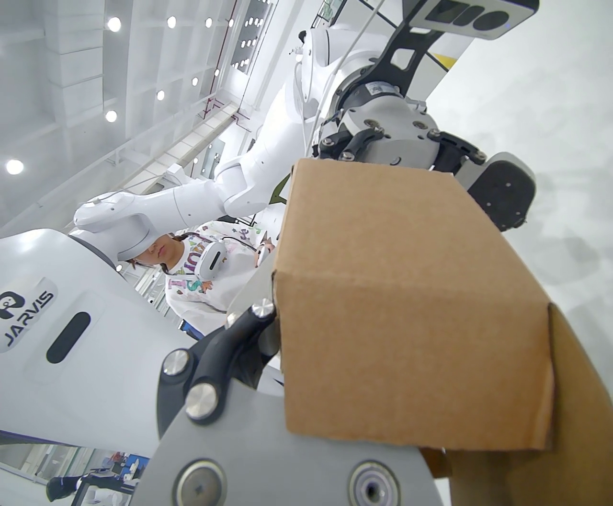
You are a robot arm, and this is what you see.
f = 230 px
farther from camera (point (384, 242) vs point (145, 450)): point (145, 450)
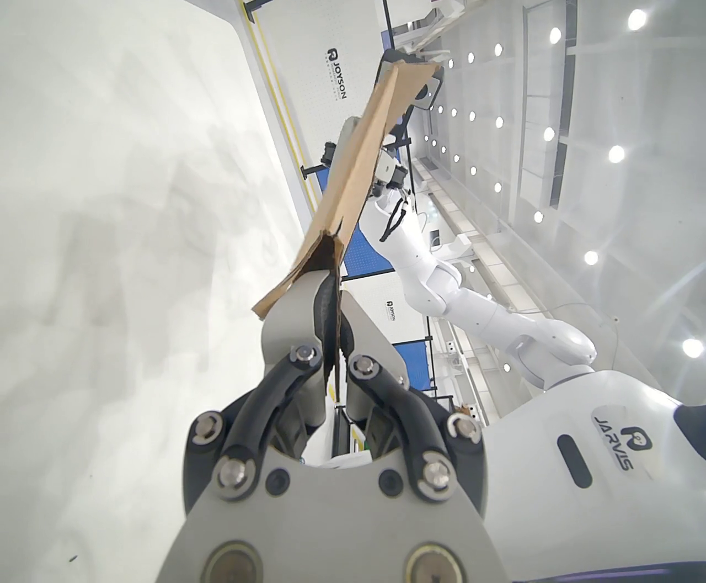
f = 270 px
farther from camera (point (329, 124) vs point (445, 155)): point (445, 155)
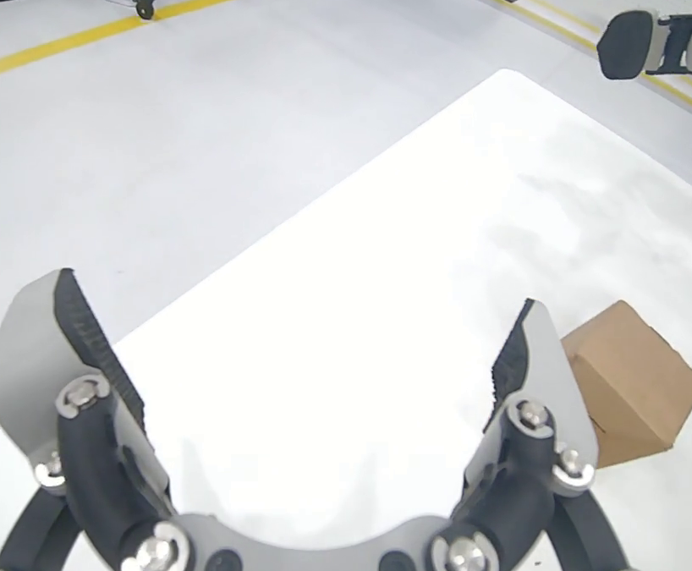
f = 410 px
farther from camera (the carton at (631, 381) vs the table at (390, 255)): the table
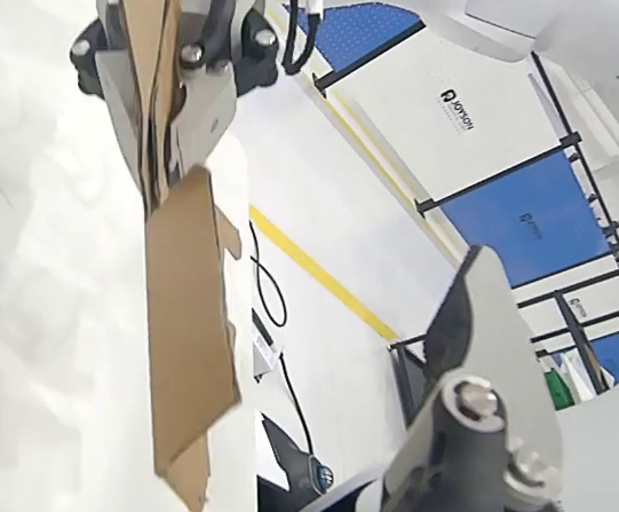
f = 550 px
farther from camera (point (360, 418) vs point (469, 159)): point (469, 159)
